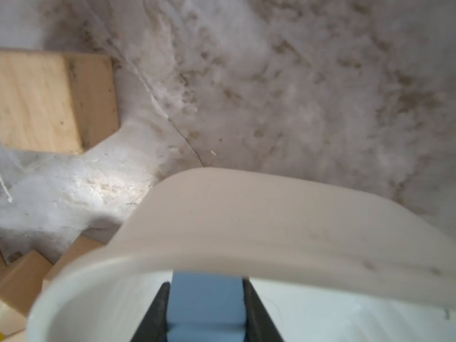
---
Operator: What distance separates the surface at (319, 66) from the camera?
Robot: 86 millimetres
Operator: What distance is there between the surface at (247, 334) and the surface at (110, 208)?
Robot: 89 millimetres
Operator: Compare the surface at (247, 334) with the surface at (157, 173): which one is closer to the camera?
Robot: the surface at (247, 334)
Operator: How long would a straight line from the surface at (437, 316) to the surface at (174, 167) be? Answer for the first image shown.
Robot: 135 millimetres
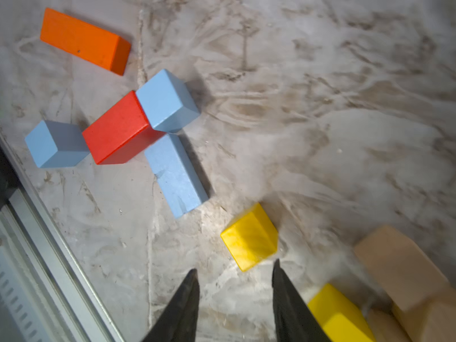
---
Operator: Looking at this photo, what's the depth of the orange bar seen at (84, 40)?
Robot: 176 millimetres
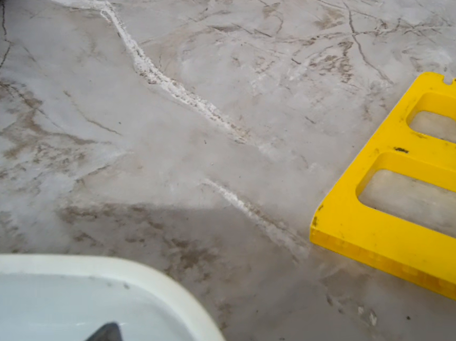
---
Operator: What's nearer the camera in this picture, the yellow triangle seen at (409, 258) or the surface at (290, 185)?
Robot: the yellow triangle seen at (409, 258)
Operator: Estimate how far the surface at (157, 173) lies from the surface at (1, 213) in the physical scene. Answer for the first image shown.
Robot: 103 millimetres
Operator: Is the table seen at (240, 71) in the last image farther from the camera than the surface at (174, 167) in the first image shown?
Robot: yes
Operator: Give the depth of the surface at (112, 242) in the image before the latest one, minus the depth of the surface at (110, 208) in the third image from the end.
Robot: 89 millimetres
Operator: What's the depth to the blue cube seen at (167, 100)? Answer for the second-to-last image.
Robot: 139 millimetres
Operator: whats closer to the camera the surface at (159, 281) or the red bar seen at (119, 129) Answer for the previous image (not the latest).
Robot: the red bar seen at (119, 129)
